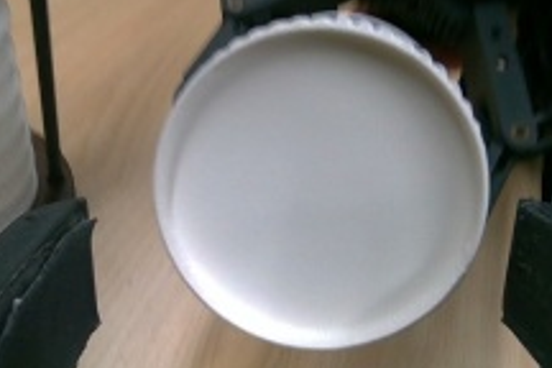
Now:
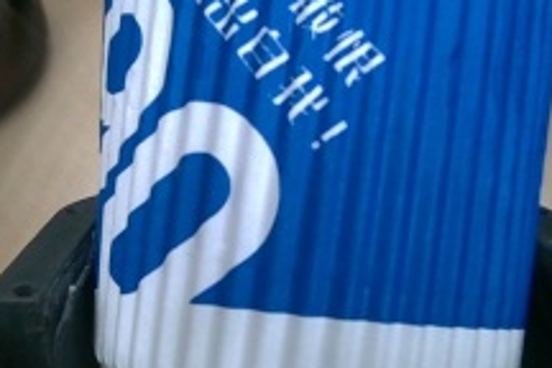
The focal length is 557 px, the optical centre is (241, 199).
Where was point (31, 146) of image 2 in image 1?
hidden
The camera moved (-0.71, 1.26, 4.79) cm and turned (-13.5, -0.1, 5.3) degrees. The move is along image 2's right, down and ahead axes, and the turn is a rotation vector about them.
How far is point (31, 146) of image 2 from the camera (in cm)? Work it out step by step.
Match in image 1: hidden, so can't triangulate
Depth by eye ≈ 19.8 cm
